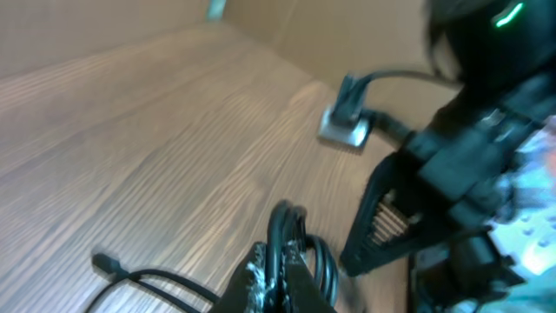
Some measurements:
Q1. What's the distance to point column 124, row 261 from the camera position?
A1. Estimated at 338 millimetres.

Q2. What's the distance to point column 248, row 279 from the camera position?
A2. Estimated at 68 millimetres.

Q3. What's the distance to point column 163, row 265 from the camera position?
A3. Estimated at 353 millimetres.

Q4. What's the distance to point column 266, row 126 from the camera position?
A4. Estimated at 637 millimetres.

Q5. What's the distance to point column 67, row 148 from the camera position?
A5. Estimated at 406 millimetres.

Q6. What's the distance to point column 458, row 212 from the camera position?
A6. Estimated at 171 millimetres.

